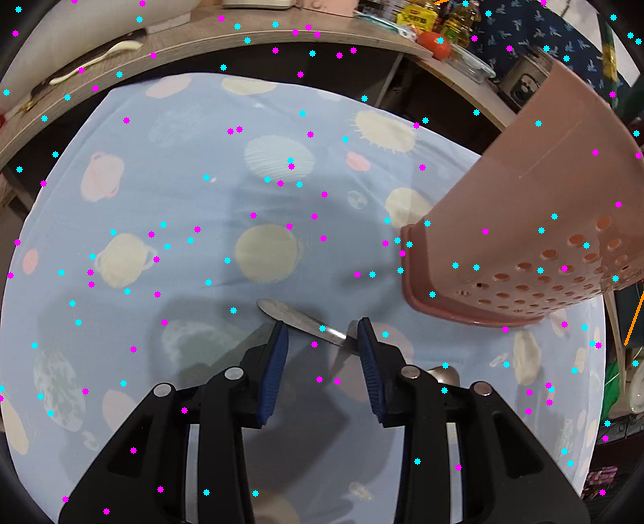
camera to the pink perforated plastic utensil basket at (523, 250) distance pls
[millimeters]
73 mm.

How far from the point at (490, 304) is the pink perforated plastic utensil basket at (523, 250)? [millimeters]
61 mm.

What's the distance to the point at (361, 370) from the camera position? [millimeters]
121 mm.

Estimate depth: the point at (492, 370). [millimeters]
137 mm.

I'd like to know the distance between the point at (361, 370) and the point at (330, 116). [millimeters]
195 mm.

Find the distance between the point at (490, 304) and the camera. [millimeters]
122 mm.

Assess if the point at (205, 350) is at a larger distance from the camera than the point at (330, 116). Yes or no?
No.

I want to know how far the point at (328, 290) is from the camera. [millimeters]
133 mm.

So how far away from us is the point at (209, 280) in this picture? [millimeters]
119 mm.

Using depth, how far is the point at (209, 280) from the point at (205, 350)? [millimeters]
36 mm.

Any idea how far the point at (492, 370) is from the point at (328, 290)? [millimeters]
137 mm.

